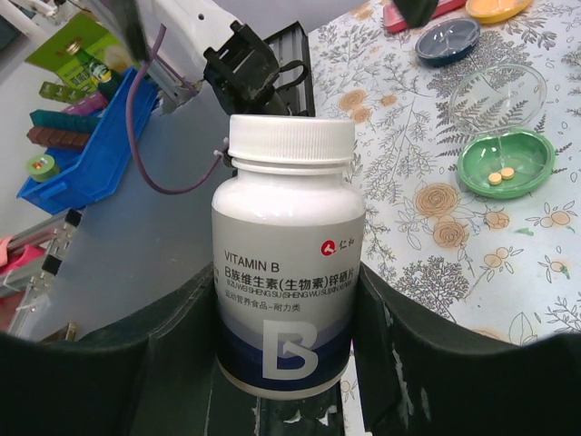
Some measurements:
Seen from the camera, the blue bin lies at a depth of 26.0 inches.
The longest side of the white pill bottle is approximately 3.4 inches.
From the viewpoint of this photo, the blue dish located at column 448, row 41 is 17.2 inches away.
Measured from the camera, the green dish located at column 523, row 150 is 12.4 inches away.
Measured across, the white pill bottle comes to 1.8 inches.
